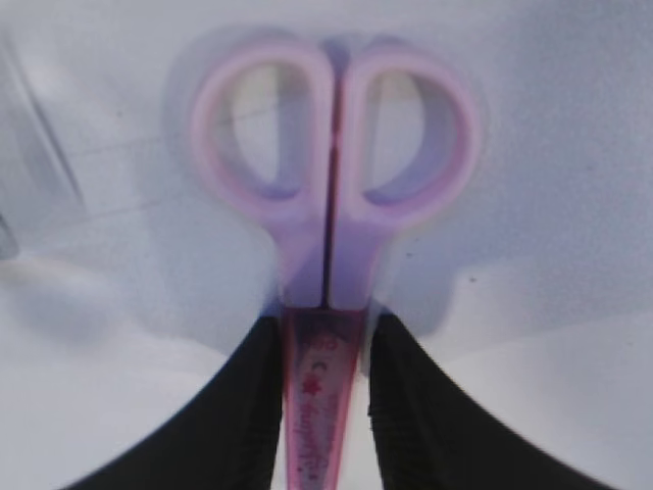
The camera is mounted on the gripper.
Prompt: How far is the spot at (28, 29) from me, looking through this camera in millimetres? Just the number.
Response: 88

Prompt: What's the 3D distance the spot at (28, 29) to the pink-handled scissors @ (329, 195) in millimetres? Just the number.
Response: 61

Prompt: depth from camera for the spot at (481, 148)
Measure in millimetres. Just the number.
Response: 98

